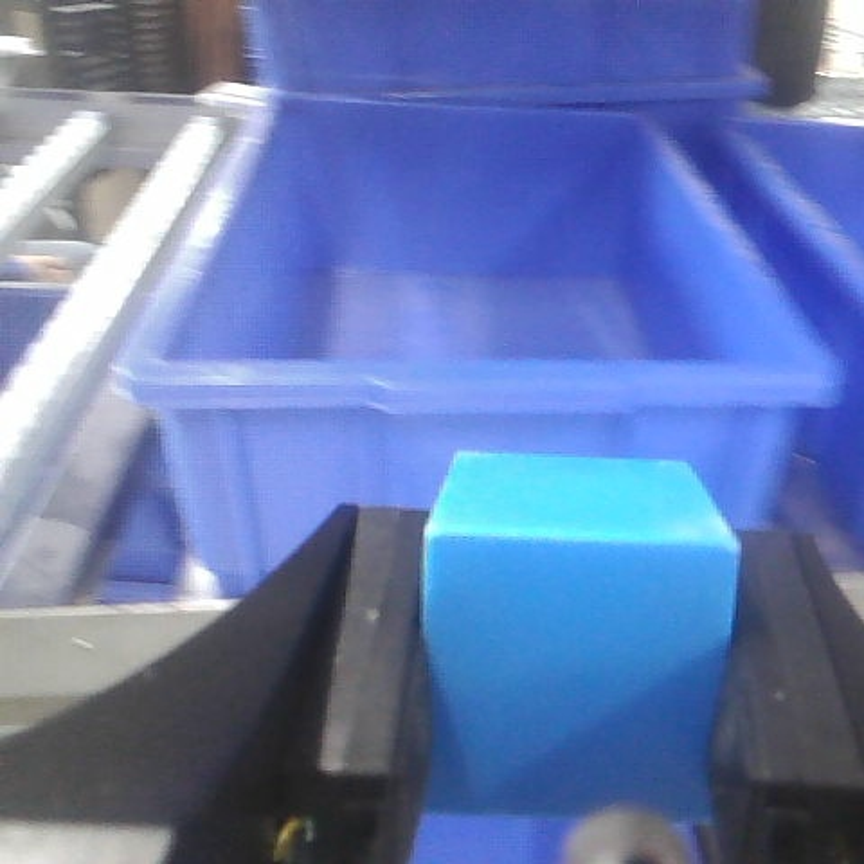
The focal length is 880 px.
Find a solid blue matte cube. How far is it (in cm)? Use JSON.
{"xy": [582, 575], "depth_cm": 9.7}
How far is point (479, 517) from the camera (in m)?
0.10
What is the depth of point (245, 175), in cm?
62.7
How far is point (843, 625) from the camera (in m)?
0.10
